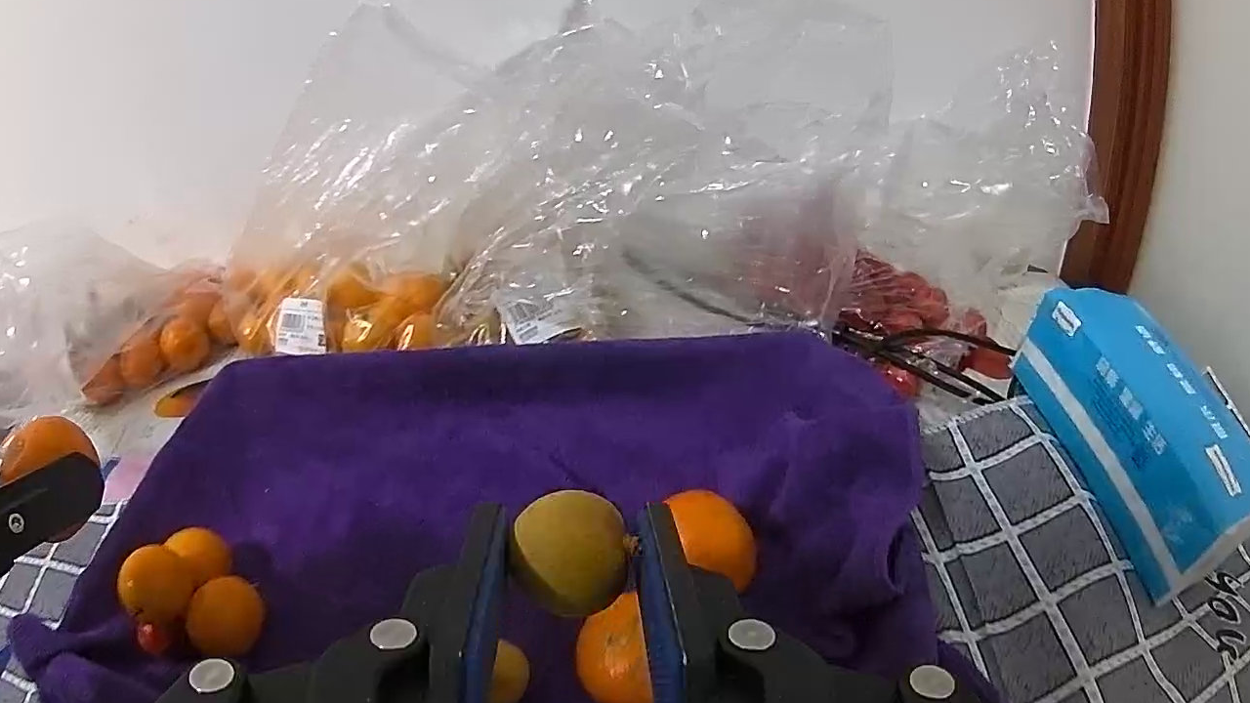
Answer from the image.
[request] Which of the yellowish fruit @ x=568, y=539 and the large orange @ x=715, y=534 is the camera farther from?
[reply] large orange
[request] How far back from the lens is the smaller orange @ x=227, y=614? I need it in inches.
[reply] 7.5
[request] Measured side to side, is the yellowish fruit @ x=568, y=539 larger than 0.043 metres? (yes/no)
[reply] No.
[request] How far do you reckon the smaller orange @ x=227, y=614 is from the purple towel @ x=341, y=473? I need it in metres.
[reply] 0.101
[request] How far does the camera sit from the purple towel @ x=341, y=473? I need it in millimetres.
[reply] 281
